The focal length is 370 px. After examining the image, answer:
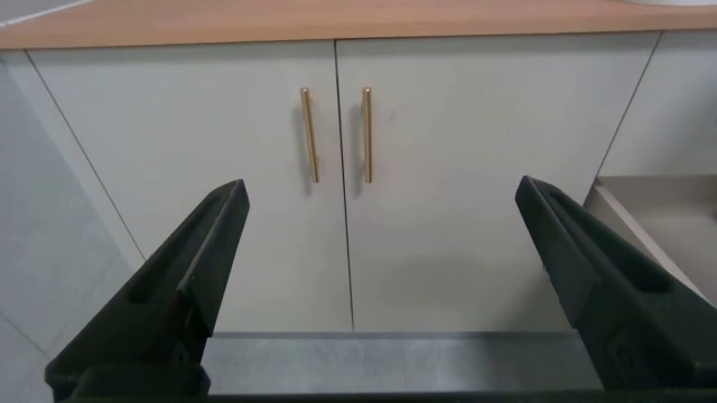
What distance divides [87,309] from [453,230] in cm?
63.8

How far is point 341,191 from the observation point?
0.598m

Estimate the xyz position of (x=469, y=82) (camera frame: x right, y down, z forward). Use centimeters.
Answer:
(15.3, -16.4, 48.1)

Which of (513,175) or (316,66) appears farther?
(513,175)

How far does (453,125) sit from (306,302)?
484 millimetres

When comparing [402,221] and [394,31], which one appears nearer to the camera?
[394,31]

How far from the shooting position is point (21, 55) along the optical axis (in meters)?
0.465

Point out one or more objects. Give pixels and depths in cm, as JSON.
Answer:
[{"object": "cabinet doors", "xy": [449, 168], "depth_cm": 57.1}]

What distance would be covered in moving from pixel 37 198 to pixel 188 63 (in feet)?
0.985

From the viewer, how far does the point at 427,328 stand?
85.7 cm

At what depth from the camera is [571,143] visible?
1.788ft

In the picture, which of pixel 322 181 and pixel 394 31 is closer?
pixel 394 31

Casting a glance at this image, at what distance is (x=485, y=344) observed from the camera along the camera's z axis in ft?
3.063

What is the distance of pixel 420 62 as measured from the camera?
464 millimetres

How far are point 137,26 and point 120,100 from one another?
0.105m

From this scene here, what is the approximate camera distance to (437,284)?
2.475 feet

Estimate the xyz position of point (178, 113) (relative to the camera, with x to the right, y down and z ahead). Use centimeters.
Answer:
(-24.5, -13.0, 51.0)

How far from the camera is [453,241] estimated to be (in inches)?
26.51
